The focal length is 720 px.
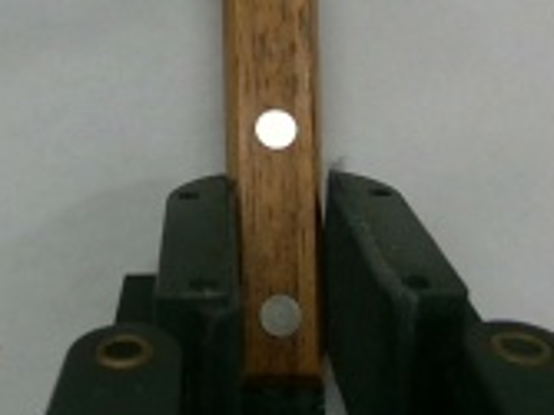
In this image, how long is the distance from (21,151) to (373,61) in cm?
6.1

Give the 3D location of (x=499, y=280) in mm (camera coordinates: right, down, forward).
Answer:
(34, 11, 114)

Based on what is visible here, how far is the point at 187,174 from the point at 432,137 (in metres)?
0.041

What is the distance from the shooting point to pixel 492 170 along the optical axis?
119mm

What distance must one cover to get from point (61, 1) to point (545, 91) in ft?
0.277

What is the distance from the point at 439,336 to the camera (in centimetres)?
7.2

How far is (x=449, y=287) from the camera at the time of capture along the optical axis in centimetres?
7.3

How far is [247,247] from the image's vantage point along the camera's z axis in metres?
0.092

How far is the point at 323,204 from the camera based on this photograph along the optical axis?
0.317ft

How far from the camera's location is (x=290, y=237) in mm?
92

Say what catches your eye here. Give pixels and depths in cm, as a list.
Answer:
- handle (270, 121): 9.4 cm

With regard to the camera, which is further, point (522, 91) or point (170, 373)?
point (522, 91)

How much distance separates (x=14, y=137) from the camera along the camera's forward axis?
0.116 m

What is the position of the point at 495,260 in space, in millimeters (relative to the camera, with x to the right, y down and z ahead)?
(34, 8, 115)

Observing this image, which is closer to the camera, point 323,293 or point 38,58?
point 323,293

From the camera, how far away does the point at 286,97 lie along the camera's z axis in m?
0.095

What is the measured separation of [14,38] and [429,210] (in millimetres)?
76

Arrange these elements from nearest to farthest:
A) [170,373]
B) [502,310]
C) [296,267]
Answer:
1. [170,373]
2. [296,267]
3. [502,310]
